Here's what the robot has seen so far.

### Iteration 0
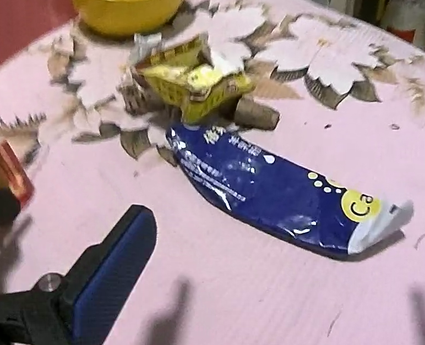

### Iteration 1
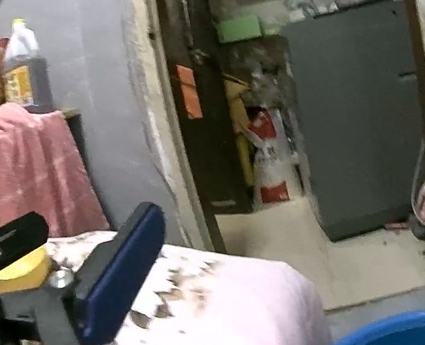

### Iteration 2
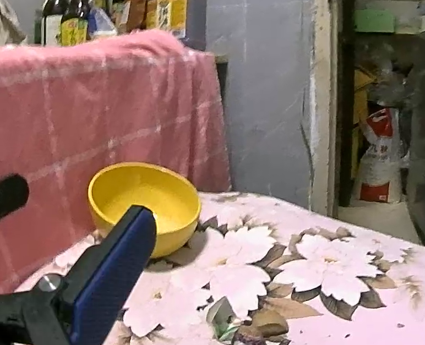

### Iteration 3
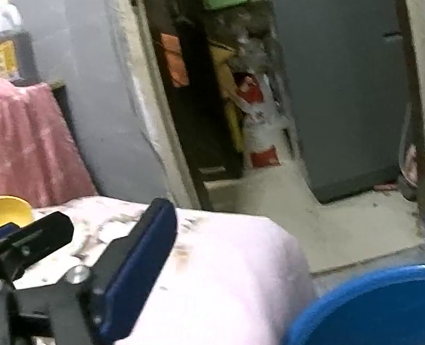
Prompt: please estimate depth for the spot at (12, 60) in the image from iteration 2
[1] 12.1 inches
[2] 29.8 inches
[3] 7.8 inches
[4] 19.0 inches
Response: 1

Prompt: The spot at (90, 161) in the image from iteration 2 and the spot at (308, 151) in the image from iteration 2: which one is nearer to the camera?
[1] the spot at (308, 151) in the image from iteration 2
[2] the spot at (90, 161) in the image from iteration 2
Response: 2

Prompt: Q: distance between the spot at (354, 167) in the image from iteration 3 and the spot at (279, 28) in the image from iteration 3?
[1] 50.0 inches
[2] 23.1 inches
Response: 2

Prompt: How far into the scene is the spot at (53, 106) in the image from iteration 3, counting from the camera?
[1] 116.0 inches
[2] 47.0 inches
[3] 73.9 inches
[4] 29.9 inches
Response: 4

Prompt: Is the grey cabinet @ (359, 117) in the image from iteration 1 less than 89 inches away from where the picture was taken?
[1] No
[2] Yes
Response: 2

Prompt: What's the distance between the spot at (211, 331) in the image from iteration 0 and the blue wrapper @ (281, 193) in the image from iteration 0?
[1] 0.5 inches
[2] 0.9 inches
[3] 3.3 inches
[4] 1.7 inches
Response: 3

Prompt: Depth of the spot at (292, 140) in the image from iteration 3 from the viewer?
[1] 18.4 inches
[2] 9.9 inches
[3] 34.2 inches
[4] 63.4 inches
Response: 4

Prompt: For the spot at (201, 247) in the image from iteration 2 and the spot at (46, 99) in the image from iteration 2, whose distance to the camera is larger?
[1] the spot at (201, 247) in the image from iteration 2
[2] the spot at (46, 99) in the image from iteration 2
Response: 1

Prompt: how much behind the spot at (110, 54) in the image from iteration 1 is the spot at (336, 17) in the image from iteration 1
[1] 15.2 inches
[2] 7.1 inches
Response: 2

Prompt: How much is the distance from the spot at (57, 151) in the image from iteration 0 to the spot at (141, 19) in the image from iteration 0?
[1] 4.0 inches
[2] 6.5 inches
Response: 2

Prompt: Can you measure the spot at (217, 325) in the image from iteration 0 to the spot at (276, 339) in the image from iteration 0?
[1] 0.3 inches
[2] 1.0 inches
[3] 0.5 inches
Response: 2

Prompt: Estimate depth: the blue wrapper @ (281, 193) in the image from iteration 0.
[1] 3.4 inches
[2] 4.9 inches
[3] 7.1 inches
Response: 3

